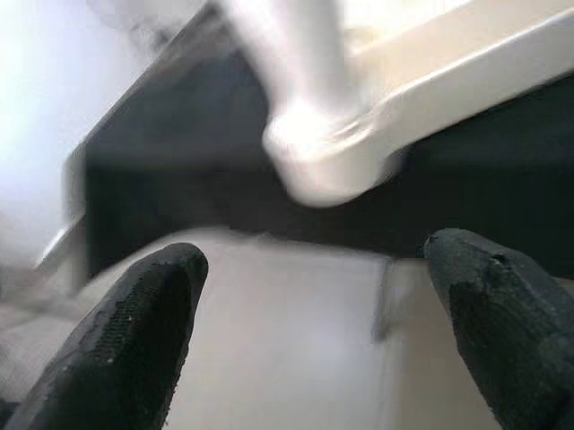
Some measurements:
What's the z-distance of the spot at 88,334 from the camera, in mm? 61 millimetres
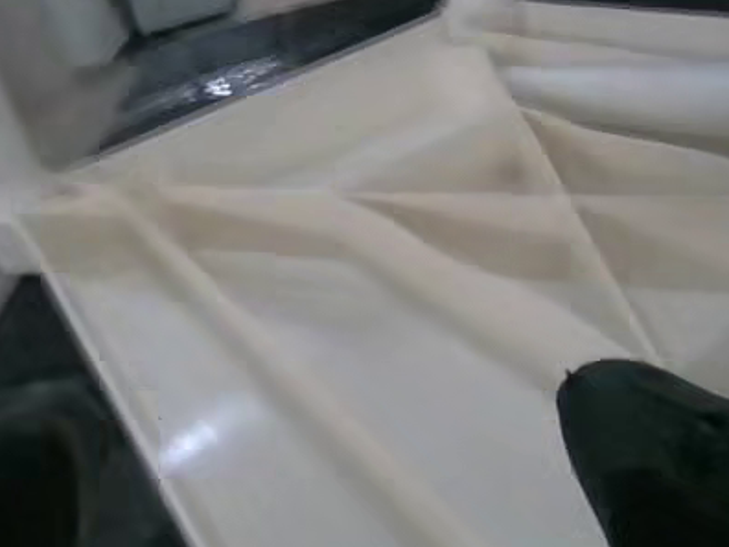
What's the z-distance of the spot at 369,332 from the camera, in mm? 269 millimetres
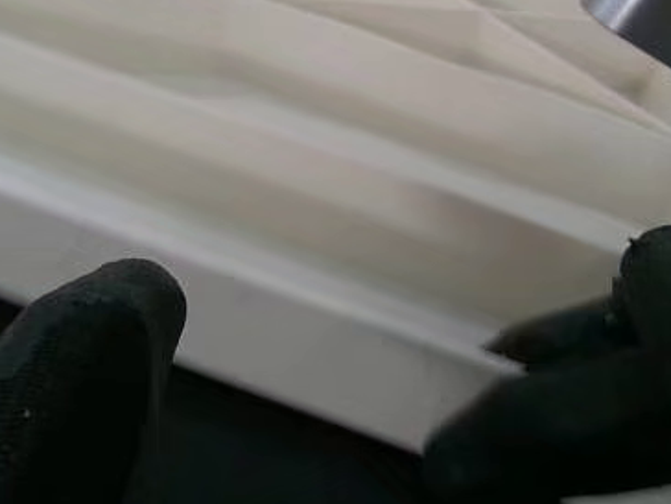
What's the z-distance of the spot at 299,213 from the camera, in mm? 174 millimetres
